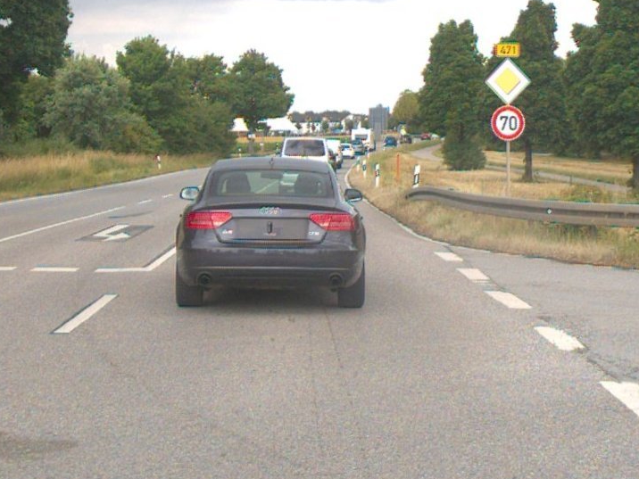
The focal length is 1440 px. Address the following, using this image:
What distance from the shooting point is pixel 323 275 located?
505 inches

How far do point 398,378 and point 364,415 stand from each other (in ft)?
4.42

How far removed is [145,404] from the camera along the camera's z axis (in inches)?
339

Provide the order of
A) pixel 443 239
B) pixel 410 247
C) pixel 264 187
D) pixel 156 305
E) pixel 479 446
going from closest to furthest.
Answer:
1. pixel 479 446
2. pixel 264 187
3. pixel 156 305
4. pixel 410 247
5. pixel 443 239

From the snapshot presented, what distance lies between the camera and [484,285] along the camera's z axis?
1616 centimetres

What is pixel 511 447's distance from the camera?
24.5ft

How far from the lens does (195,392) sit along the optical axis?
9.08 meters

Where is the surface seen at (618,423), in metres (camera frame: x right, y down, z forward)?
(1.70, 0.99, 8.28)

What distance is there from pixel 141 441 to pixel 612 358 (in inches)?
174

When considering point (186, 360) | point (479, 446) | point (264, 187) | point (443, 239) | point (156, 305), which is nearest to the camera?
point (479, 446)

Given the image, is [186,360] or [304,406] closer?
[304,406]

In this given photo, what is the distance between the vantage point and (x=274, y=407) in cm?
851

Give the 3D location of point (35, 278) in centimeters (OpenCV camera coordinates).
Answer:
(-329, 43, 1677)

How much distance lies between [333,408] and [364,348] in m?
2.58

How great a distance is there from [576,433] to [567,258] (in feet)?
40.4

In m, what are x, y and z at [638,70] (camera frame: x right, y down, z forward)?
(13.91, -7.05, 62.40)

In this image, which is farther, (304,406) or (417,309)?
(417,309)

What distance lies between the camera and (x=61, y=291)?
15326mm

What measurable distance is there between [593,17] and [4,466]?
6038 cm

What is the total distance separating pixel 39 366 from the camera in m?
9.97

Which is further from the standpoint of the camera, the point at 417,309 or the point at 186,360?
the point at 417,309

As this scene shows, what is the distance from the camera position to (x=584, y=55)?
6402 cm

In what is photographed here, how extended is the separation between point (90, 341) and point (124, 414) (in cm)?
319
